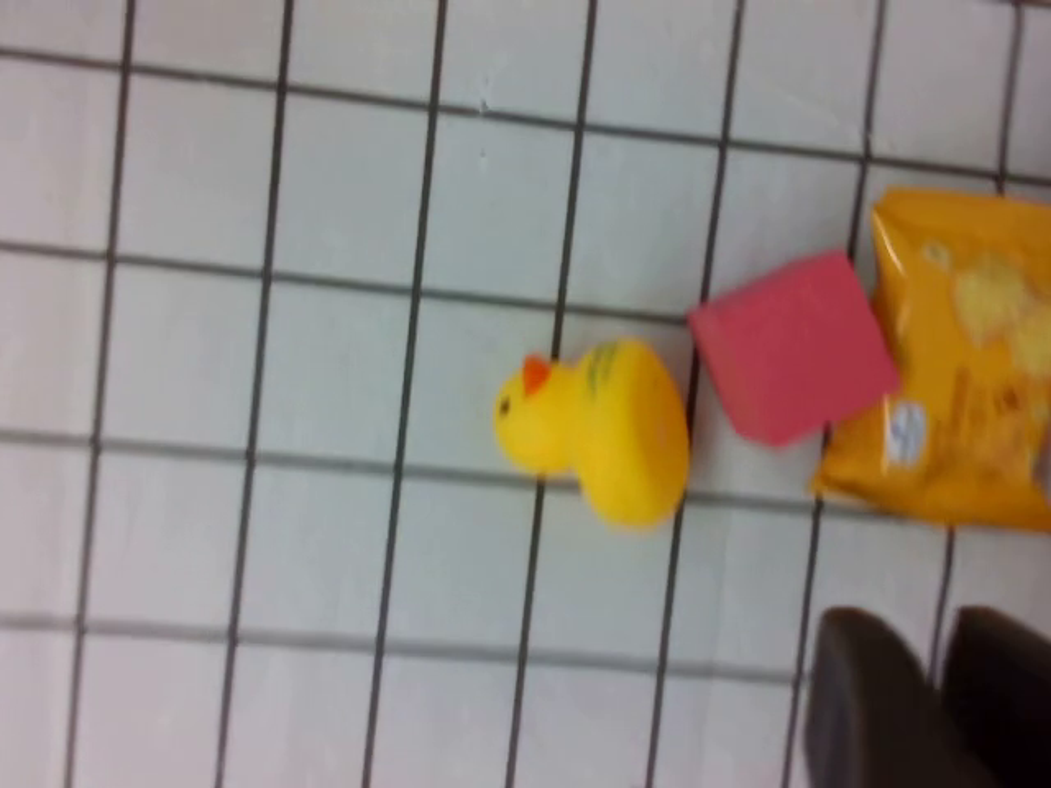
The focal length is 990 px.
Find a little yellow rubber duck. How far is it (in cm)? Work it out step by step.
Pixel: (603, 417)
Edges: (521, 369), (687, 468)
Span in pixels = sqrt((687 - 521)**2 + (468 - 369)**2) = 193 px
Real span ~ 4.9 cm
Depth = focal length * real span / span in pixels = 990 * 4.9 / 193 = 25.1 cm
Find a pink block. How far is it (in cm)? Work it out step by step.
Pixel: (793, 352)
Edges: (714, 385), (872, 317)
Span in pixels = sqrt((872 - 714)**2 + (385 - 317)**2) = 172 px
Real span ~ 4.2 cm
Depth = focal length * real span / span in pixels = 990 * 4.2 / 172 = 24.2 cm
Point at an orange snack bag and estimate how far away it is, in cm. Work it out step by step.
Pixel: (950, 450)
Edges: (930, 519), (965, 195)
Span in pixels = sqrt((965 - 930)**2 + (519 - 195)**2) = 326 px
Real span ~ 8.7 cm
Depth = focal length * real span / span in pixels = 990 * 8.7 / 326 = 26.4 cm
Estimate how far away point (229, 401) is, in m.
0.27
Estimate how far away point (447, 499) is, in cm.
27.4
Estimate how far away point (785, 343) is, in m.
0.25
